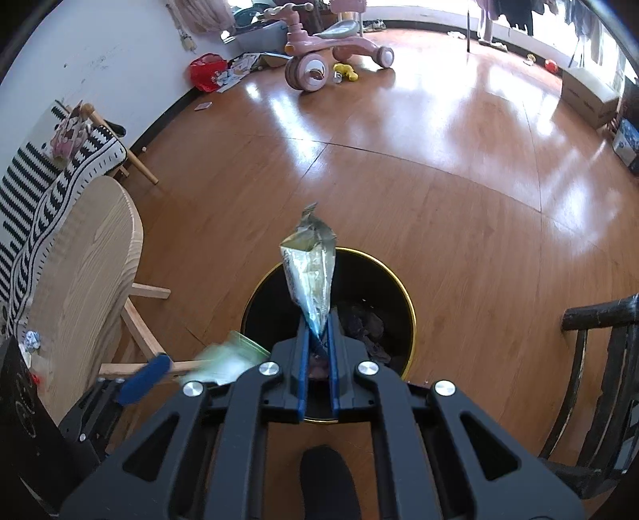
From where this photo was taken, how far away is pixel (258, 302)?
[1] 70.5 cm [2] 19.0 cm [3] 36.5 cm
3
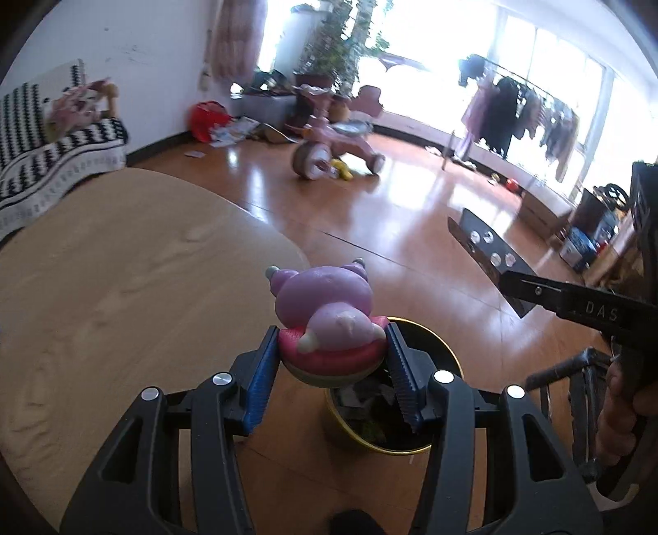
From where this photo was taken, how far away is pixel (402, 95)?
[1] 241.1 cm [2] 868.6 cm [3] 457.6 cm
1
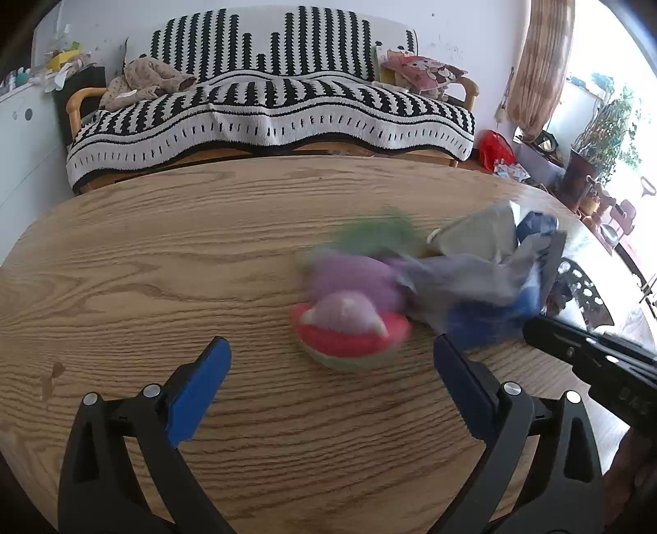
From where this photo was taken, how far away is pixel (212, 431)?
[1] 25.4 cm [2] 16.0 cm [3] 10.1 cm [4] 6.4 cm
3
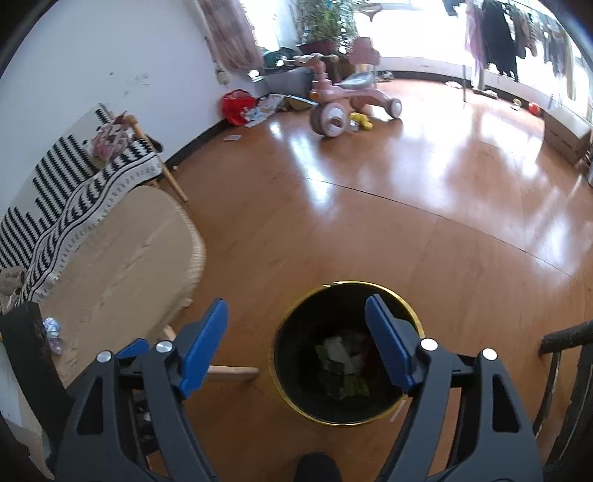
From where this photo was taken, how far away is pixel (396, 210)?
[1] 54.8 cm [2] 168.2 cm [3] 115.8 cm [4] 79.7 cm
4
